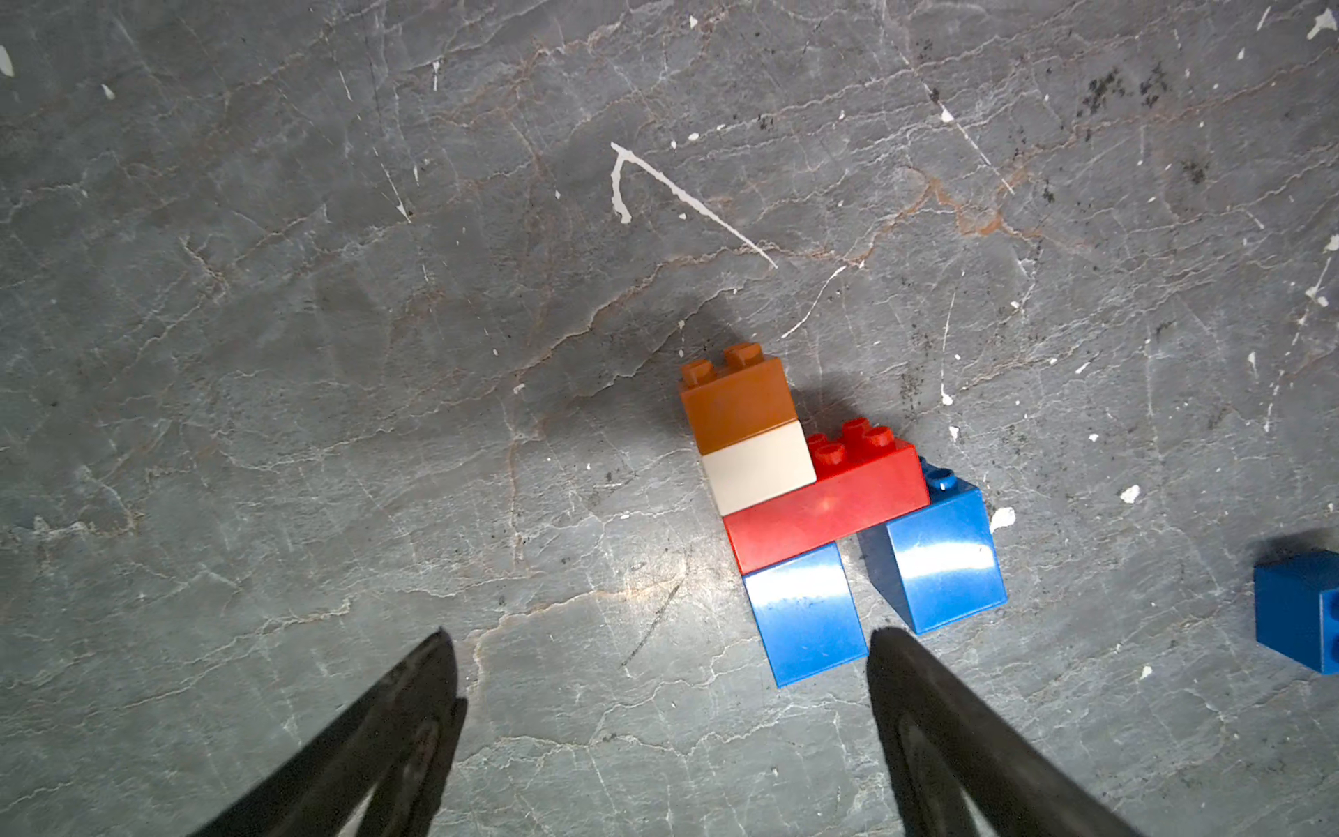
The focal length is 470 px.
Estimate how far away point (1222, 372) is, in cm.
17.5
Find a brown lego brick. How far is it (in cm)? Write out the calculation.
Location: (736, 396)
Endpoints: (687, 413), (785, 376)
Span in the image = sqrt((785 - 687)^2 + (413 - 376)^2) = 105 px
Physical span ≈ 3.1 cm
Depth = focal length * physical span / span in the image = 470 * 3.1 / 105 = 13.9 cm
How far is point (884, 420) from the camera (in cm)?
17.4
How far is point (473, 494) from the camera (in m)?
0.17
